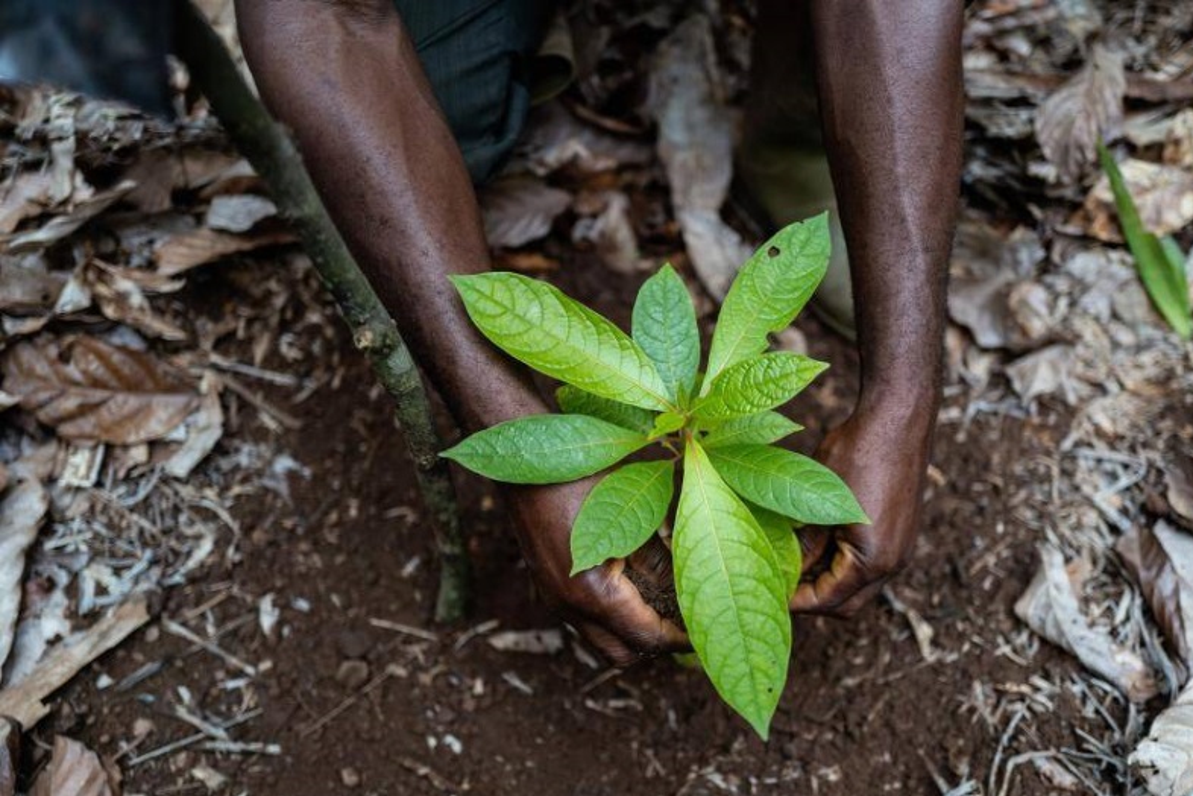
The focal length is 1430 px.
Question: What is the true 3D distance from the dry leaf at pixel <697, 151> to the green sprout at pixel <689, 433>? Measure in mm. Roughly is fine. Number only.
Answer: 519

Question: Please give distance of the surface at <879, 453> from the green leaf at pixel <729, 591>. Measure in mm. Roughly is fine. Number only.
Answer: 165

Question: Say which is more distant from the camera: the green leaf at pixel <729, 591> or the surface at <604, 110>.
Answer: surface at <604, 110>

